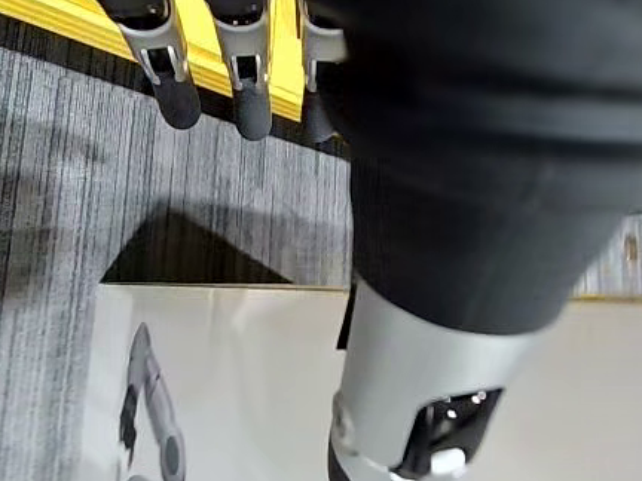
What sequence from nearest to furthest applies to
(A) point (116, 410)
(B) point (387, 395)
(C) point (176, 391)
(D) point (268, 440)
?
(B) point (387, 395), (D) point (268, 440), (C) point (176, 391), (A) point (116, 410)

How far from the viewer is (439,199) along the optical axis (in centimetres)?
5.6

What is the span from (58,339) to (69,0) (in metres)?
0.359

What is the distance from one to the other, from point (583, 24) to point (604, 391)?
124mm

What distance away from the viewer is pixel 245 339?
11.21 inches

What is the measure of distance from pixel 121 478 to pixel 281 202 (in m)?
0.457

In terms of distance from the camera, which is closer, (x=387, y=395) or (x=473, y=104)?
(x=473, y=104)

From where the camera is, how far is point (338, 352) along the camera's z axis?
0.712 feet

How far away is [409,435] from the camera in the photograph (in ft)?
0.361

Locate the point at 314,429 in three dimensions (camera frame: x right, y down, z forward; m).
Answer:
(-0.003, 0.094, 0.223)

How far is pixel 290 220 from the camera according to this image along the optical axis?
30.27 inches

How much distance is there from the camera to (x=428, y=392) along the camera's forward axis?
9.7 cm

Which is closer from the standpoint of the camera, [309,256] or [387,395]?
[387,395]

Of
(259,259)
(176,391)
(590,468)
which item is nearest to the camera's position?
(590,468)

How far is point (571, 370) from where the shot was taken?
13.9cm

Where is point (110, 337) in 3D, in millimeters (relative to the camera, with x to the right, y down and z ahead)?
(-246, 114, 520)

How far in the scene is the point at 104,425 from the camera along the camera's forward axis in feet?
1.686

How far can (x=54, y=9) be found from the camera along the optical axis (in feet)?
1.058

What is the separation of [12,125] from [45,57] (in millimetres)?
100

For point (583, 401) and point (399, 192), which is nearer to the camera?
point (399, 192)

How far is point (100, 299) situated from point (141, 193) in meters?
0.154

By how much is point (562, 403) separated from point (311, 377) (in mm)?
121

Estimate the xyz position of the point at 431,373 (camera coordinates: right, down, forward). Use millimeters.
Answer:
(20, 24, 83)
